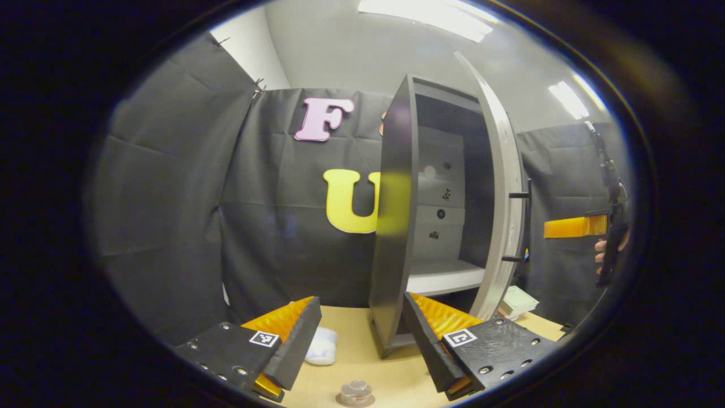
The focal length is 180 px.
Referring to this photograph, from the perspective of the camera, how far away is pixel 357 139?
0.889m

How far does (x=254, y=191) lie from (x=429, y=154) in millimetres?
838

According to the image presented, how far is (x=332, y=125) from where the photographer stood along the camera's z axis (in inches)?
34.60

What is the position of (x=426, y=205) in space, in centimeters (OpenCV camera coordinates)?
(26.6, -0.8, 70.7)

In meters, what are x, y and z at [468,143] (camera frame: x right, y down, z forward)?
(0.502, -0.342, 0.694)

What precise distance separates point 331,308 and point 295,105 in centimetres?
130.0

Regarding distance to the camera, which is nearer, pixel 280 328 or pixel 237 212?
pixel 280 328

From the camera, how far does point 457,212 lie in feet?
2.361

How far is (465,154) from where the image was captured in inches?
28.42

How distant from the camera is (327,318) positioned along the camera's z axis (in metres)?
0.700

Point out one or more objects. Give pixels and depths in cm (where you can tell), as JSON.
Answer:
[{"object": "small clear bottle", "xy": [355, 390]}, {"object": "crumpled white cloth", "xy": [322, 347]}, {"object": "grey cabinet", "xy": [391, 226], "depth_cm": 49.7}, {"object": "empty shelf", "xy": [445, 276], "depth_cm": 50.4}]

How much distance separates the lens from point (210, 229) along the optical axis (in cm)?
62.1

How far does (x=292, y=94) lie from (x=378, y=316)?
4.406 ft

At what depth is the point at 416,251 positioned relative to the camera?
699 mm

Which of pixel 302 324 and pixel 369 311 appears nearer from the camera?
pixel 302 324

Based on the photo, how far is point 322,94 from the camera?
891 millimetres

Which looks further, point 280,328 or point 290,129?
point 290,129

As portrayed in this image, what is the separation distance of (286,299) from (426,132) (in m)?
1.159
